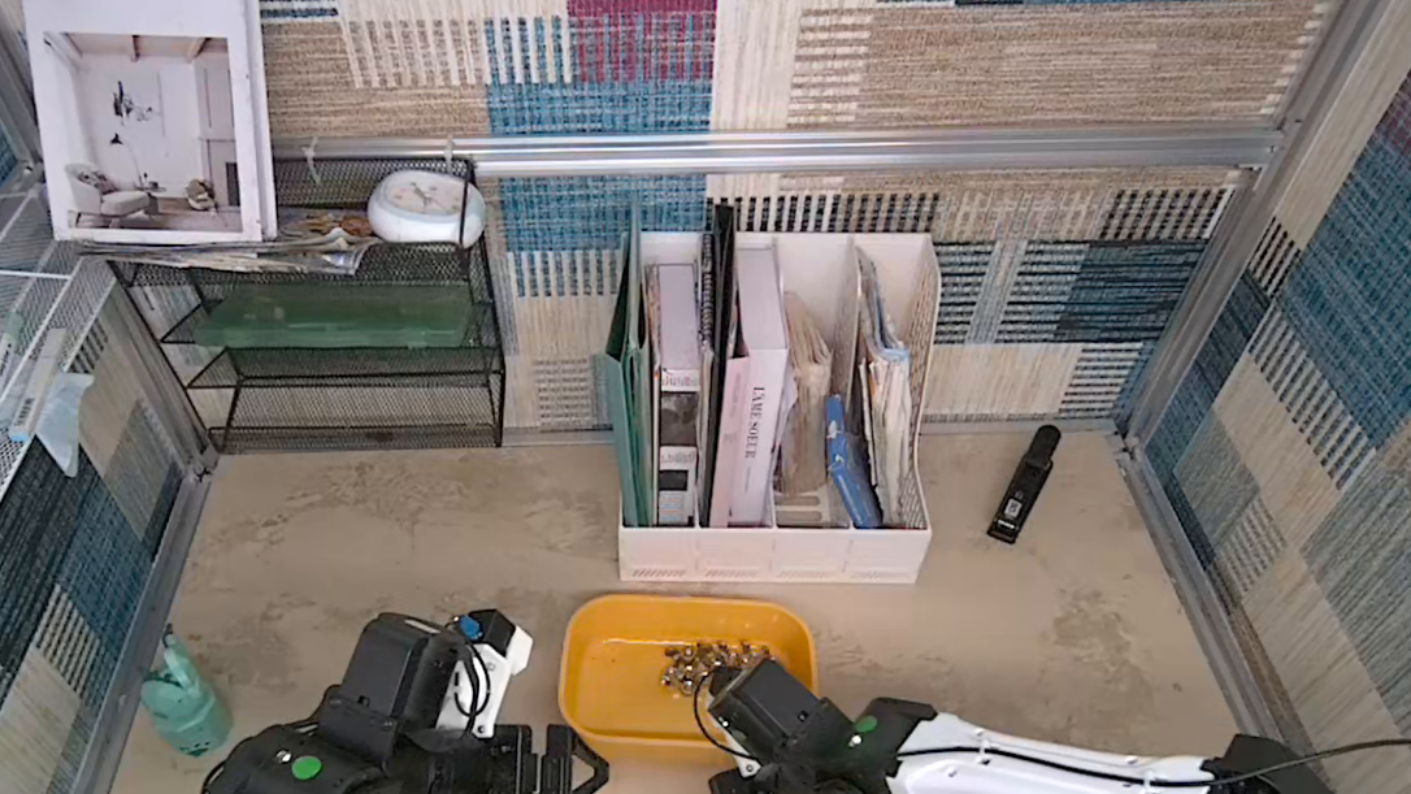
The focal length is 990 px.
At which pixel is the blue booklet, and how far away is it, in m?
(850, 474), 0.988 m
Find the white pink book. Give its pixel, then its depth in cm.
(749, 437), 101.5 cm
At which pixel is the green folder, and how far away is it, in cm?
(628, 352), 85.6 cm
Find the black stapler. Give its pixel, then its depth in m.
(1027, 490), 1.121 m
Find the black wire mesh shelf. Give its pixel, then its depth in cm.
(386, 354), 116.2 cm
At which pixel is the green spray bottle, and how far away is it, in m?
(196, 719), 0.928 m
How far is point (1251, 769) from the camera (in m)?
0.48
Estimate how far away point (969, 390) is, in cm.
124.0
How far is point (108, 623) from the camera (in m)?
1.08
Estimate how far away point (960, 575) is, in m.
1.09
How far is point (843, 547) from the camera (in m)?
1.05
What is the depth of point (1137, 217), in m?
1.05
